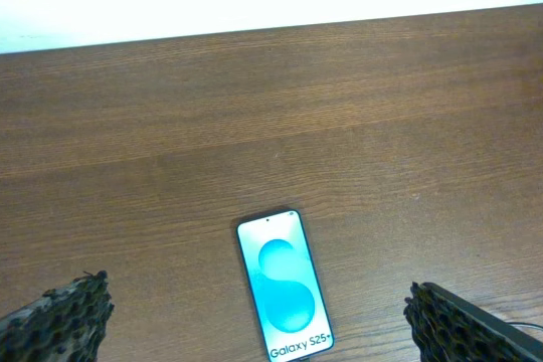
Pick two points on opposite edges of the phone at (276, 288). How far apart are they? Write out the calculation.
True size ≈ 7.4 cm
Opposite edges: (252, 295), (316, 278)
Size in the image = sqrt((316 - 252)^2 + (295 - 278)^2) = 66 px
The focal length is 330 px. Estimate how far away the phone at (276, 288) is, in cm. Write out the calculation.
Depth = focal length * true size / size in the image = 330 * 7.4 / 66 = 37.0 cm
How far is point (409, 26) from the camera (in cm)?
45.3
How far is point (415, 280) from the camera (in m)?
0.391
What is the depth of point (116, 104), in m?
0.385
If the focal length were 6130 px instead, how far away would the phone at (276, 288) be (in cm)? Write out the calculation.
Depth = focal length * true size / size in the image = 6130 * 7.4 / 66 = 687.3 cm
